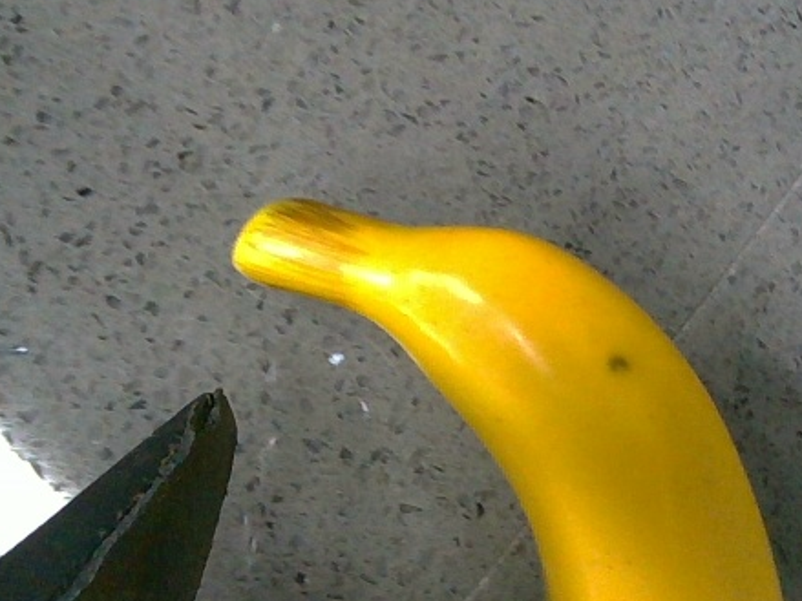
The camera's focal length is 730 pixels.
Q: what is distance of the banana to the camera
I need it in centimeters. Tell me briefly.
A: The depth of the banana is 11.3 cm.
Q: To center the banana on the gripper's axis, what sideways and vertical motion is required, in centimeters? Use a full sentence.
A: Relative to where the gripper currently aims, the banana lies 1.6 cm right and 1.2 cm down.
